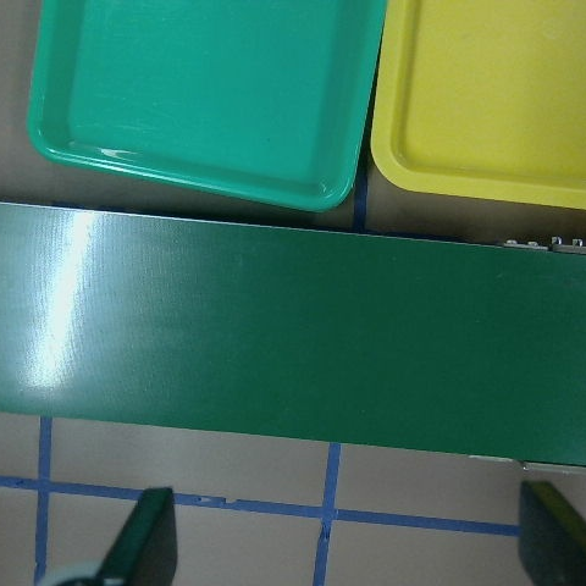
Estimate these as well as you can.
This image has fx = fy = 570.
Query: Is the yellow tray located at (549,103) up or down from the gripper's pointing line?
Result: Up.
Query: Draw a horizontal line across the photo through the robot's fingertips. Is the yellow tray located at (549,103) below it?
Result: No.
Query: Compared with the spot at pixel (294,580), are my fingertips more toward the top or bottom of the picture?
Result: Top.
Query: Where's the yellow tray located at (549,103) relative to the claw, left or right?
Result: Right.
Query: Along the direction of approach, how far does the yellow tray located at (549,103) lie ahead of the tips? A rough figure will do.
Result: About 30 cm.
